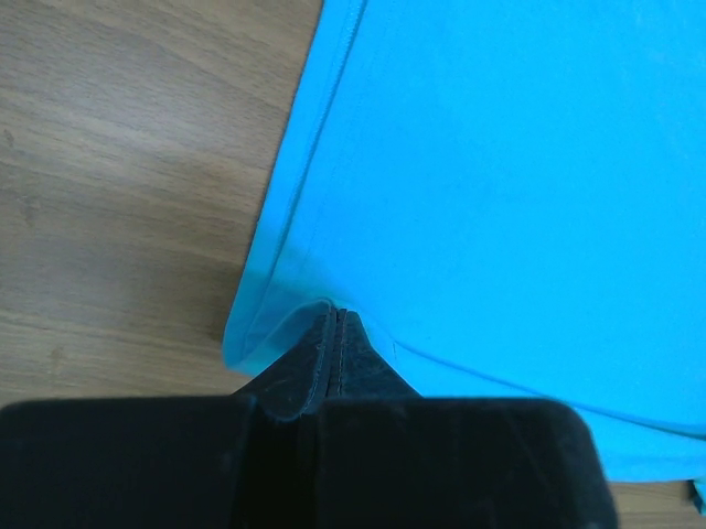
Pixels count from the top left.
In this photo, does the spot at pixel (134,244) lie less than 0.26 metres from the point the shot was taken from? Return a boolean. true
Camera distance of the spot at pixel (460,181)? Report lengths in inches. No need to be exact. 9 inches
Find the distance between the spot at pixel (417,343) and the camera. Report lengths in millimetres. 236 millimetres
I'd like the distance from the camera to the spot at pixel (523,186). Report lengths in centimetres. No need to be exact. 24 centimetres
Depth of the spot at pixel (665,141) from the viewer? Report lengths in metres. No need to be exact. 0.27 metres
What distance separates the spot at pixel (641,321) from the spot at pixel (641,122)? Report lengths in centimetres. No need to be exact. 13 centimetres
